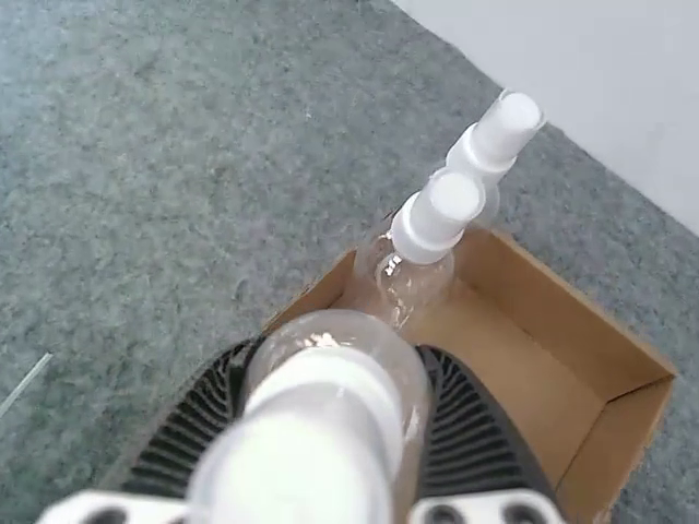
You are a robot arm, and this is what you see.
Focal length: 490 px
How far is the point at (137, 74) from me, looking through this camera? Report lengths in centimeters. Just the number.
33.8

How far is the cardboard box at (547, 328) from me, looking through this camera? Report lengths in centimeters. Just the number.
28.3

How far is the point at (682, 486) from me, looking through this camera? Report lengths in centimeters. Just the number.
27.2

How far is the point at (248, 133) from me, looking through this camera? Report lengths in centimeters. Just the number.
32.9

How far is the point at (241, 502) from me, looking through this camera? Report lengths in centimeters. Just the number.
6.6

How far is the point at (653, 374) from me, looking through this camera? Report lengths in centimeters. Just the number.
25.3

